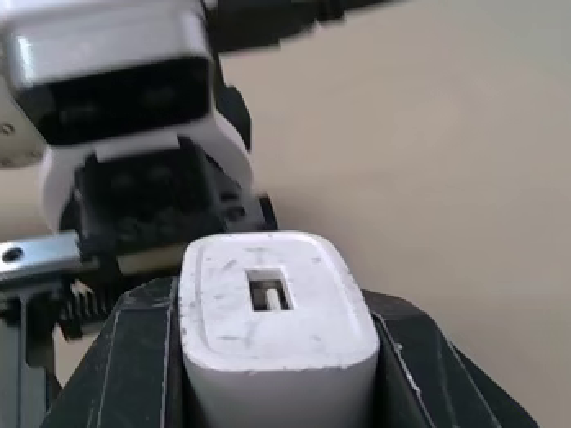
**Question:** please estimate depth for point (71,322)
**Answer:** 16.1 cm

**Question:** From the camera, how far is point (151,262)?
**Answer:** 16.0 cm

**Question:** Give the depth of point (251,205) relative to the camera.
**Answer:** 18.4 cm

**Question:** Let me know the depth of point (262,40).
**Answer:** 16.3 cm

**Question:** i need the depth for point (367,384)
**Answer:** 7.1 cm

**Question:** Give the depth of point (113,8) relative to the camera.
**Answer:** 12.4 cm

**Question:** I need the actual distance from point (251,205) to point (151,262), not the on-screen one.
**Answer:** 3.7 cm

